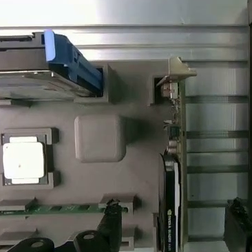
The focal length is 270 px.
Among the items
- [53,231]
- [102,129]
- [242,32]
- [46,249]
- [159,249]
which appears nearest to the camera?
[46,249]

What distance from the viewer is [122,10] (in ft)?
1.01

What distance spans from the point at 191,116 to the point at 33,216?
7.75 inches

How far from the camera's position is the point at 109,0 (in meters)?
0.31

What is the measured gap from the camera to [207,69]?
298 millimetres

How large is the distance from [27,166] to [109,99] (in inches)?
4.50

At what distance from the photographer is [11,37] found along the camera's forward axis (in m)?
0.16

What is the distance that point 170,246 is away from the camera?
0.23 meters

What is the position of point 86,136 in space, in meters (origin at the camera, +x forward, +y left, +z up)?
(0.164, 0.023, -0.006)

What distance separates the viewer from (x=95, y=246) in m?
0.10

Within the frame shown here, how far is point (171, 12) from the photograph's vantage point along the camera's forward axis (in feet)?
0.99

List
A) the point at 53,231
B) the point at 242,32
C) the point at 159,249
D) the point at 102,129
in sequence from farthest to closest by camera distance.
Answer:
the point at 53,231, the point at 242,32, the point at 159,249, the point at 102,129

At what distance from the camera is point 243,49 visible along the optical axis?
0.29m

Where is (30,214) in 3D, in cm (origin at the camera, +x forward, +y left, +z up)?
(28.5, 9.6, -9.0)

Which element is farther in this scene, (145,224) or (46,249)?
(145,224)

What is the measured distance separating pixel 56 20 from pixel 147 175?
0.661 feet

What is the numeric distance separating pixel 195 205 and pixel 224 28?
0.670ft

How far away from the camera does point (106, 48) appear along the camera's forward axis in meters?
0.31

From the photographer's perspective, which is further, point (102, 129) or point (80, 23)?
point (80, 23)

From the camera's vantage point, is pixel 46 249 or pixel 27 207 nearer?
pixel 46 249

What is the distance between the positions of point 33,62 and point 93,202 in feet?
0.64

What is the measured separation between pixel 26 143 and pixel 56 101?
0.181 ft

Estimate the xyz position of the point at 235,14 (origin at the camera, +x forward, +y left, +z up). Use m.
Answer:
(0.292, -0.123, 0.126)
